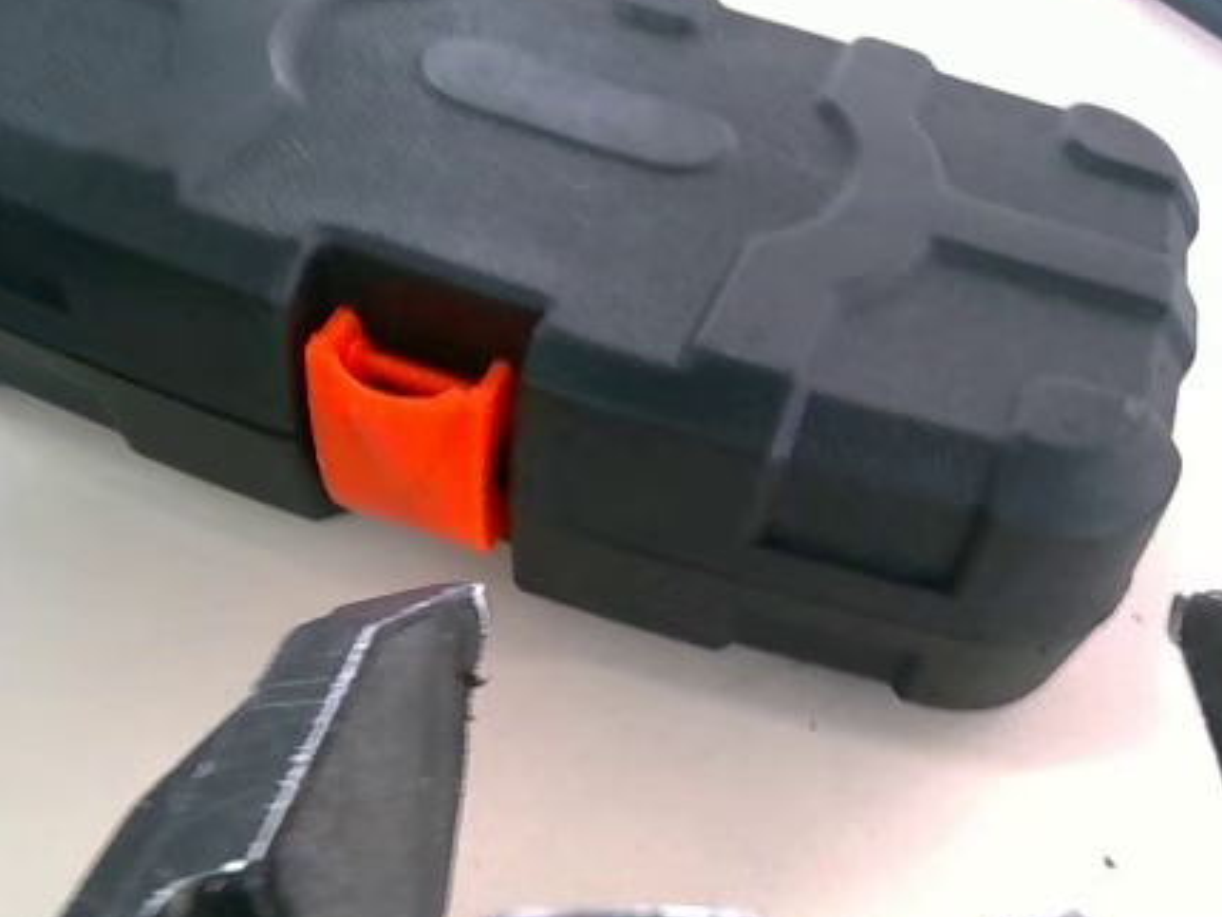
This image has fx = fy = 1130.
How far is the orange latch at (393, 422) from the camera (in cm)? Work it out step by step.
Physical span ≈ 3.0 cm
Edge pixels: (310, 397), (503, 456)
Span in pixels = sqrt((503 - 310)^2 + (456 - 397)^2) = 202 px
Distance from the camera = focal length * physical span / span in pixels = 1130 * 3.0 / 202 = 16.8 cm
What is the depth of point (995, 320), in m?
0.185
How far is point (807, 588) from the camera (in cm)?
18.2
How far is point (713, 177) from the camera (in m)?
0.194
